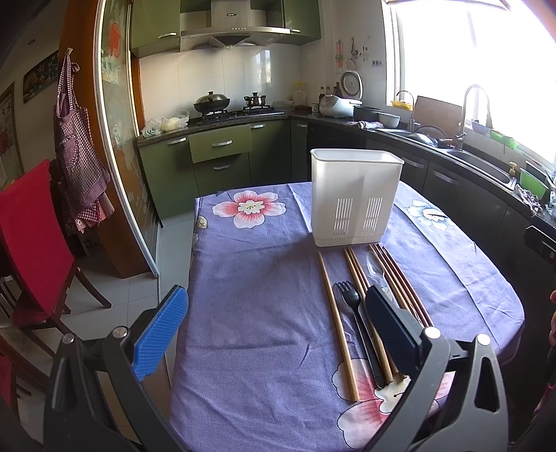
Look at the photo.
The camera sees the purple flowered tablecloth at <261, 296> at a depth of 0.293 m.
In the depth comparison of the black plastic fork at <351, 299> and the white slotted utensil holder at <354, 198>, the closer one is the black plastic fork.
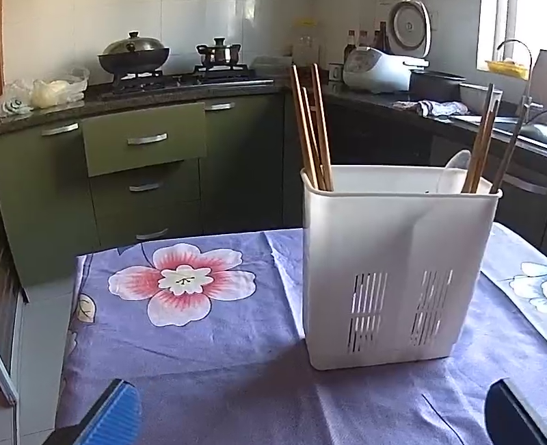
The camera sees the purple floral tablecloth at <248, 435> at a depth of 0.274 m.
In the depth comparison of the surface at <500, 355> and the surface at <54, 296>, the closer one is the surface at <500, 355>.
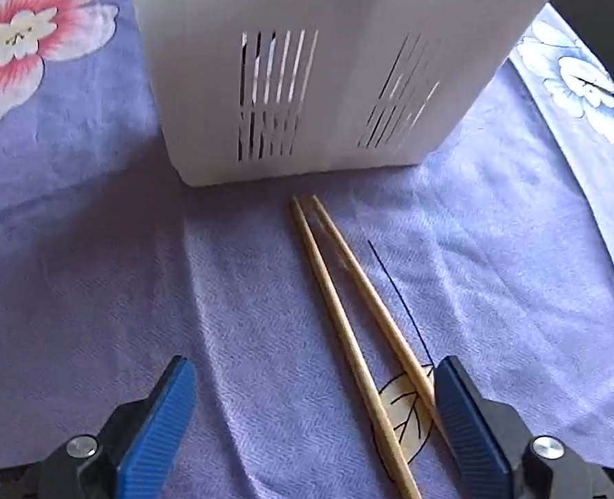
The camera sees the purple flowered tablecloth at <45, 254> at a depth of 0.175 m.
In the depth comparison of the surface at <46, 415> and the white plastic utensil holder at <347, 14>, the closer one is the white plastic utensil holder at <347, 14>.
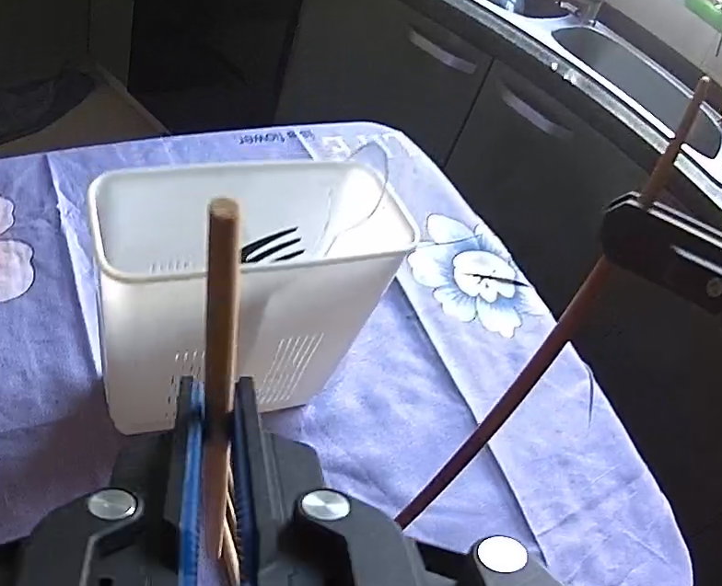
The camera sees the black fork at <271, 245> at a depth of 0.247 m.
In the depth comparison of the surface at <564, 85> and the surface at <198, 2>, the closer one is the surface at <564, 85>.
